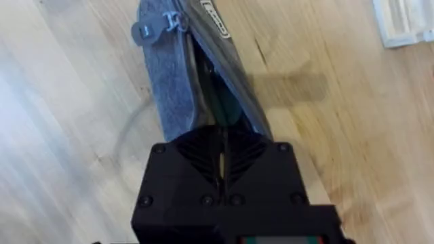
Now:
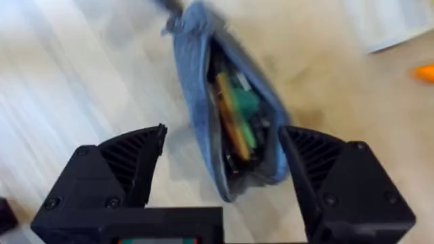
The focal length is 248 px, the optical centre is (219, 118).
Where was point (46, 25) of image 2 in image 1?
out of view
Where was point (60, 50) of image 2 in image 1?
out of view
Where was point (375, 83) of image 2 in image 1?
[389, 85]
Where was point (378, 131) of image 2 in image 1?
[386, 143]
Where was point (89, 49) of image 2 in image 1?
[25, 18]
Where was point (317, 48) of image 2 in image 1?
[325, 37]
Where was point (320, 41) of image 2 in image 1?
[330, 27]
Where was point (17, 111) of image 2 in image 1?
out of view
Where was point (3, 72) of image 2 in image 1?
out of view
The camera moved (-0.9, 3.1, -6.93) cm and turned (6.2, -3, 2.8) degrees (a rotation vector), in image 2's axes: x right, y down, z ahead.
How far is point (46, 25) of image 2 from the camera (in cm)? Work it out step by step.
In image 1: out of view, so can't triangulate
Depth ≈ 33.8 cm
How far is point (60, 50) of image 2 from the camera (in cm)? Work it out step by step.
In image 1: out of view, so can't triangulate
Depth ≈ 34.1 cm
